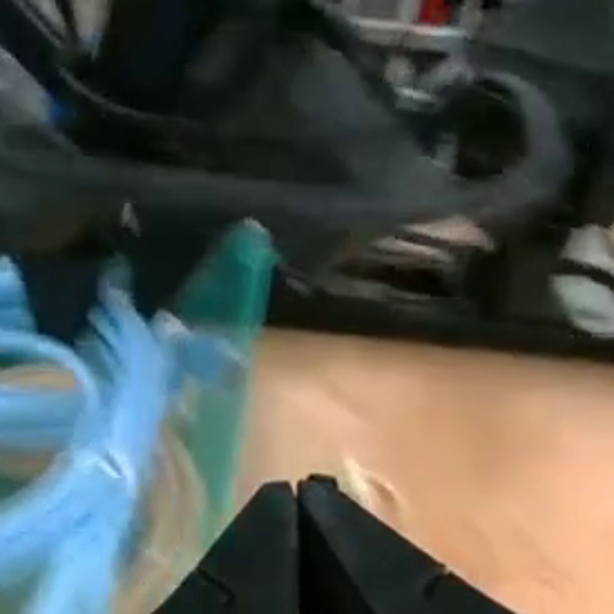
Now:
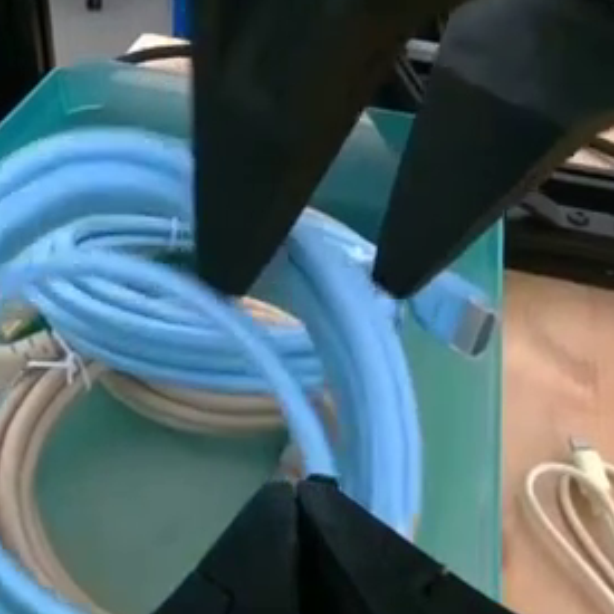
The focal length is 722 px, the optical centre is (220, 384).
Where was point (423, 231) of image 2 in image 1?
[167, 304]
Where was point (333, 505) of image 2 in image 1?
on the gripper
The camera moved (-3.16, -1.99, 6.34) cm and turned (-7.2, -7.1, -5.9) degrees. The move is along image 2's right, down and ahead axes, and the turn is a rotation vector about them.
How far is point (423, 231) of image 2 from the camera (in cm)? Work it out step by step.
Match in image 1: (167, 304)
Lens distortion: small
Corrected for the turn = (167, 304) rotated by (7.2, 7.1, 5.9) degrees = (270, 210)
Shift in x = 270 - 423 = -153 px
Pixels from centre = 270 - 220 = 50 px
Depth = (focal length · move right - pixels from centre · move ahead) / shift = (722 · (-3.16) - 50 · 6.34) / (-153) = (-2281.52 - 317) / (-153) = -2598.52 / (-153) = 17.0 cm
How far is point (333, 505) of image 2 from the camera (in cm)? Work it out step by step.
Match in image 1: it moves with the camera, so can't triangulate
Depth ≈ 9.3 cm
